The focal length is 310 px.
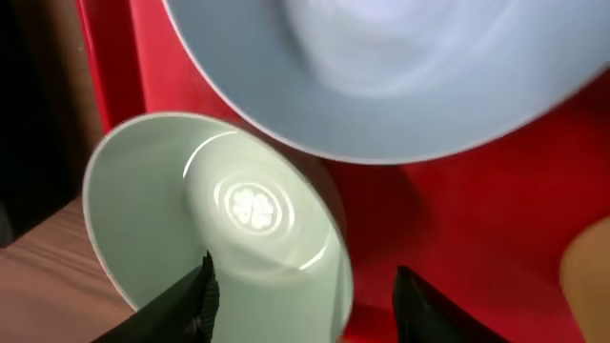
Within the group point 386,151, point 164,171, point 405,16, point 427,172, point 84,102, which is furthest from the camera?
point 84,102

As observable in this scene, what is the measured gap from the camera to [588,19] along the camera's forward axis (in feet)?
0.237

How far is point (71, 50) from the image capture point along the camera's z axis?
0.166 m

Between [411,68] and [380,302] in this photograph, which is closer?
[411,68]

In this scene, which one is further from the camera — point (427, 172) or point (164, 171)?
point (164, 171)

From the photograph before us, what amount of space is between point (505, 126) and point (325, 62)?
2.88 inches

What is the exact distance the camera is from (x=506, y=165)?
0.122 m

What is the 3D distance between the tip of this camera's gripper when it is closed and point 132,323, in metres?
0.048

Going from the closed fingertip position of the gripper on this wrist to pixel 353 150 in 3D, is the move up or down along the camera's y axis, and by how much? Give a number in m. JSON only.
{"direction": "up", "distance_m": 0.040}

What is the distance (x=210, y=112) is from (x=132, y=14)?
0.188 ft

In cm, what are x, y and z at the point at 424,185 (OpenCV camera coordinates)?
(5.2, 0.6, 13.5)

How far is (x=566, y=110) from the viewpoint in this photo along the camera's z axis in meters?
0.110

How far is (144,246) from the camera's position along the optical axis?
157mm

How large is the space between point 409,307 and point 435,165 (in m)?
0.069

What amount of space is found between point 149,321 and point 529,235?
0.143 meters

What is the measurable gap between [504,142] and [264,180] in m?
0.105

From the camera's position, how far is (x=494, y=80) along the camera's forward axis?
0.288 ft

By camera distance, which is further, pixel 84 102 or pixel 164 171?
pixel 84 102

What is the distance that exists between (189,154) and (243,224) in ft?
0.151

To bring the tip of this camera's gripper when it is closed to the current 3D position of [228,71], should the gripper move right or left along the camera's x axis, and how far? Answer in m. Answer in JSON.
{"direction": "left", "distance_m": 0.024}

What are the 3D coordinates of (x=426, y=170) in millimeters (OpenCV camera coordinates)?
(52, -1, 132)

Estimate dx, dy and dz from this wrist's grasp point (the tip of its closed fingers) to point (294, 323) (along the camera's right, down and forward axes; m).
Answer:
(-0.004, 0.039, 0.053)

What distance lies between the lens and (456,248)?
14.1 cm

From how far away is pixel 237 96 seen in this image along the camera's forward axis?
97 millimetres

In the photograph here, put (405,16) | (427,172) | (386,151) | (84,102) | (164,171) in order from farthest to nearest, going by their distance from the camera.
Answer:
(84,102) → (164,171) → (427,172) → (405,16) → (386,151)

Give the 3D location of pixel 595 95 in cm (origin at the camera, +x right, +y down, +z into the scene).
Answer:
(10.0, -2.7, 10.6)

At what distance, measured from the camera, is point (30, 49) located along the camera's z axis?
17.4 centimetres
